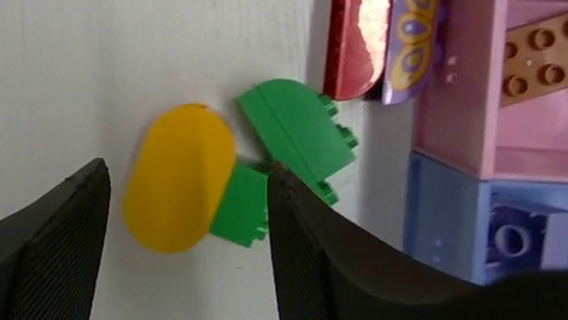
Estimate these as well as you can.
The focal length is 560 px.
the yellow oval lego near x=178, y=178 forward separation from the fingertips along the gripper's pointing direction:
4 cm
